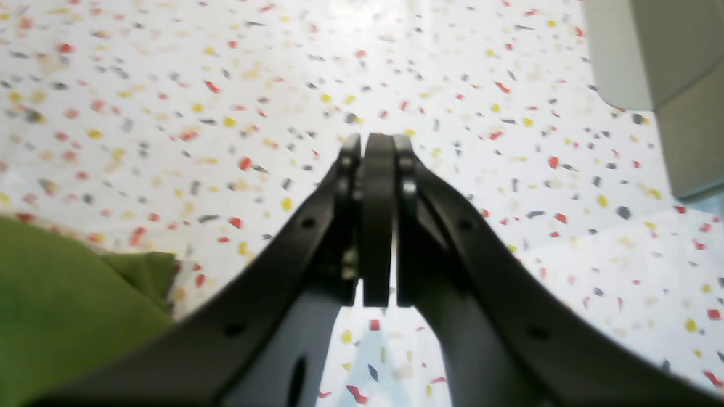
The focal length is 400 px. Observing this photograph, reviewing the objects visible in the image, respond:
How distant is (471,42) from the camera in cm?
41.3

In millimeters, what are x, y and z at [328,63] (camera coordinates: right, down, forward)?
(-34, -144, 404)

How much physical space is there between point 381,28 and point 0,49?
38.0 cm

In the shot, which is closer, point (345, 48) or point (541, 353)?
point (541, 353)

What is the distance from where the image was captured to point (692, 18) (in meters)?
0.340

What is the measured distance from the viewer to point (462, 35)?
1.361ft

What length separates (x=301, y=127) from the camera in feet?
1.268

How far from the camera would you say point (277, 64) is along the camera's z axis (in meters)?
0.404

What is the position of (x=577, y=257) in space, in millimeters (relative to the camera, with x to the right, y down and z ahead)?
(198, 50, 356)

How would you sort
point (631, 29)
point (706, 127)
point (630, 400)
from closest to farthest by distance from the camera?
point (630, 400)
point (706, 127)
point (631, 29)

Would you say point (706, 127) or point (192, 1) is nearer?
point (706, 127)

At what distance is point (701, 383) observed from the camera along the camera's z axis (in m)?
0.329

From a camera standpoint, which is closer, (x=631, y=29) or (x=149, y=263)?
(x=149, y=263)

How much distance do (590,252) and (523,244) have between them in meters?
0.062

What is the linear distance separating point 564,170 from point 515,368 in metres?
0.373

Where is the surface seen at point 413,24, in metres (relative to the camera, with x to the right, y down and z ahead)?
(0.056, -0.193, 0.418)

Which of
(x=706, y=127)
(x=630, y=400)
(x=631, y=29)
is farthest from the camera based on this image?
(x=631, y=29)

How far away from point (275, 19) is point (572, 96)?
321 millimetres

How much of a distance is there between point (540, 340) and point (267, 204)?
331 mm

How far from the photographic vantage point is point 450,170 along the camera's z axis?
0.376 metres

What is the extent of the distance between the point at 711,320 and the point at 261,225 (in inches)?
16.28

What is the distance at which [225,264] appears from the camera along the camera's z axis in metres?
0.352

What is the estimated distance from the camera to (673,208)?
0.366 metres
